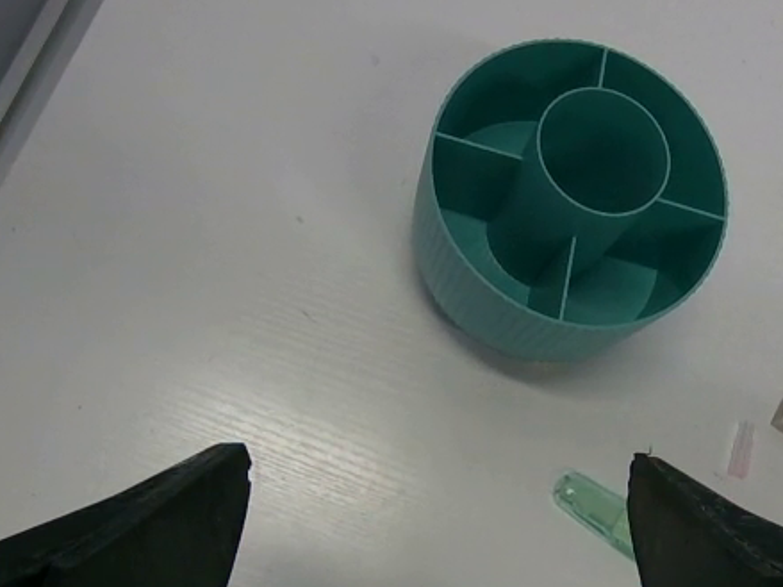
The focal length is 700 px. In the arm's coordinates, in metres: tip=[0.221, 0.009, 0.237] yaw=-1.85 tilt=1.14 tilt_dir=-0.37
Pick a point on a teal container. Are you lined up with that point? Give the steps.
Teal container: pixel (571, 204)
Where the gripper would land if lowered straight down: (360, 522)
Offset right in the image: about 0.074 m
Offset up in the image: about 0.127 m
Image right, in the arm's axes = (cos(yaw), sin(yaw)) = (cos(-1.85), sin(-1.85)) = (-0.276, -0.961)
Image up, in the arm's axes = (-sin(yaw), cos(yaw)) = (0.961, -0.276)
Move = offset right * image right + offset up * image up = 0.074 * (-0.276, -0.961) + 0.127 * (0.961, -0.276) = (0.102, -0.106) m
New position = tip + move = (0.221, 0.009) + (0.102, -0.106) = (0.323, -0.097) m
Length of the move = sqrt(0.102^2 + (-0.106)^2) = 0.147 m
Lined up (within 0.02 m)? 0.147 >= 0.02, so no
